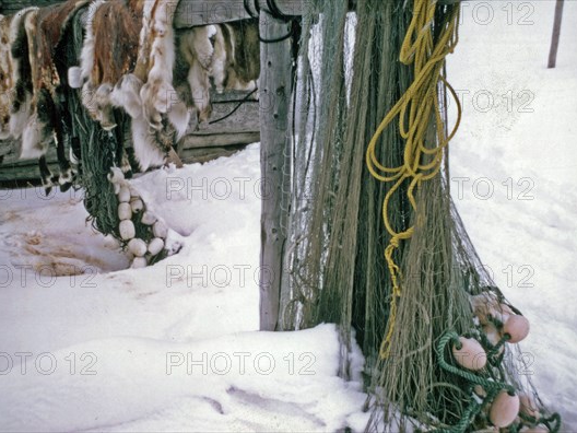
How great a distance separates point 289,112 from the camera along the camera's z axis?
1677mm

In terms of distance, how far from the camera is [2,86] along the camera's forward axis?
7.92 feet

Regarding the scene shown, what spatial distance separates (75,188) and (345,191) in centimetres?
225

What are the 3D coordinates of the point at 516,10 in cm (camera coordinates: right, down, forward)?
(225, -203, 536)

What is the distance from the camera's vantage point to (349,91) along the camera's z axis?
138 centimetres

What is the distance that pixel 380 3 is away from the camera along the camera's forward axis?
4.15 ft

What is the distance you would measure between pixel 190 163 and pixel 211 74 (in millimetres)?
2472

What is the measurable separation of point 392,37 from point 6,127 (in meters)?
1.96

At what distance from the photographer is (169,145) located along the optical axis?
2209mm

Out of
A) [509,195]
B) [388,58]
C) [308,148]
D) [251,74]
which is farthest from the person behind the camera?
[509,195]

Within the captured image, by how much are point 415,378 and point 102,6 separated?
6.00 ft

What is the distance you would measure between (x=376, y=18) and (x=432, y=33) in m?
0.14

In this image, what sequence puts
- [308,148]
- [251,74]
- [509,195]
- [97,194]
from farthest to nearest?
[509,195]
[97,194]
[251,74]
[308,148]

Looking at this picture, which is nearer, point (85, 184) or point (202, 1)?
point (202, 1)

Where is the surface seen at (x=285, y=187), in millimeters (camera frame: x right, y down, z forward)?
(-9, -95, 1750)

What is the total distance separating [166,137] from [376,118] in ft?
3.62

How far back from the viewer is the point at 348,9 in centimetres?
134

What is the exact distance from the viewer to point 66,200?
4028 mm

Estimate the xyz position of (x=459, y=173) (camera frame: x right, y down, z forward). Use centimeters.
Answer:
(132, -33, 418)

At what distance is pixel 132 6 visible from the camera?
204 centimetres

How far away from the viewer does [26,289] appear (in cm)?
278

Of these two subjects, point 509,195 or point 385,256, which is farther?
point 509,195

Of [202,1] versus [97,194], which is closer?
[202,1]
